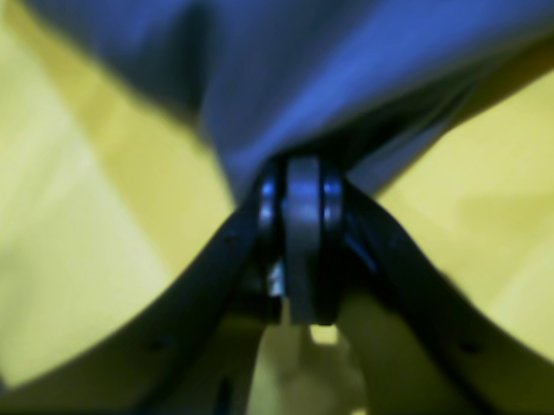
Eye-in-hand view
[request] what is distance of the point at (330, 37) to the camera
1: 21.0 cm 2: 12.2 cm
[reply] 2
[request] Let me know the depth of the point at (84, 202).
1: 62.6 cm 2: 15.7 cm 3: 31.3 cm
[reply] 2
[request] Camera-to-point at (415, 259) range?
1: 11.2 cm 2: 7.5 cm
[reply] 2
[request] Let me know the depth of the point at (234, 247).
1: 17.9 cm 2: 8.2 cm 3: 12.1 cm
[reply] 2
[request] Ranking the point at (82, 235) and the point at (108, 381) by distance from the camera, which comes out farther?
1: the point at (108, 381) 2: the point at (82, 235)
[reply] 2
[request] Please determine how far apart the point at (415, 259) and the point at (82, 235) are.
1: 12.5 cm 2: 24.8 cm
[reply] 1
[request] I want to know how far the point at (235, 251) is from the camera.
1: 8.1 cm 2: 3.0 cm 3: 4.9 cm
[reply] 1
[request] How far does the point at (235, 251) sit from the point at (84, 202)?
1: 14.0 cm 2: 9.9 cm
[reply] 2
